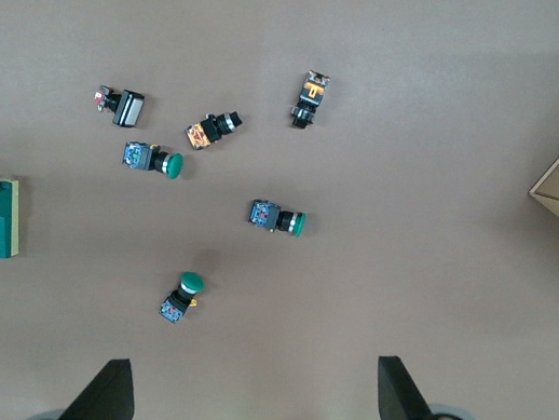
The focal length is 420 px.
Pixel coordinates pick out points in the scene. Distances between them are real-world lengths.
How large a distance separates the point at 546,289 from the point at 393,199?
0.916ft

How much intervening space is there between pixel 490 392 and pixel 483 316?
0.447ft

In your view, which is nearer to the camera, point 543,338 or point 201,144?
point 201,144

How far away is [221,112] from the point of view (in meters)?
0.606

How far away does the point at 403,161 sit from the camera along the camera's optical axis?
60.5 centimetres

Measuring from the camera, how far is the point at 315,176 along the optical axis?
0.617 metres

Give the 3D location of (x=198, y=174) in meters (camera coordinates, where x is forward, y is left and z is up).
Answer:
(0.627, 0.122, 0.053)

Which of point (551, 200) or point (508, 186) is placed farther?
point (508, 186)

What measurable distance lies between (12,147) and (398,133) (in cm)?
58.0

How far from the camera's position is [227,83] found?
0.597 metres

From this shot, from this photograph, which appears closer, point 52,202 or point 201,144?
point 201,144

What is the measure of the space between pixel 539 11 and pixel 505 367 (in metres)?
0.532

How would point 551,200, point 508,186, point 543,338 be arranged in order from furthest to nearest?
point 543,338
point 508,186
point 551,200

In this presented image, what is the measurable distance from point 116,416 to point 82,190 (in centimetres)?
57.5

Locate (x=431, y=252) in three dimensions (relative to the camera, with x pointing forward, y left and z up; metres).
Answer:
(0.630, -0.230, -0.064)

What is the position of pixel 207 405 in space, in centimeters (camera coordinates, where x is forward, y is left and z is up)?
(71.0, 12.2, -33.4)

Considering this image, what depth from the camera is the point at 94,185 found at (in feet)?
2.101

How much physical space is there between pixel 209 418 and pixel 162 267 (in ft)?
0.924

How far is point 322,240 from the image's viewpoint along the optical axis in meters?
0.637

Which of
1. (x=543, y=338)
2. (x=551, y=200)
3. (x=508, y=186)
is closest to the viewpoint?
(x=551, y=200)

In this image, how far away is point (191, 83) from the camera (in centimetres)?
60.0

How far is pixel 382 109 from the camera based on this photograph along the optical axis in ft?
1.942

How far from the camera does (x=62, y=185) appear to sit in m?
0.643
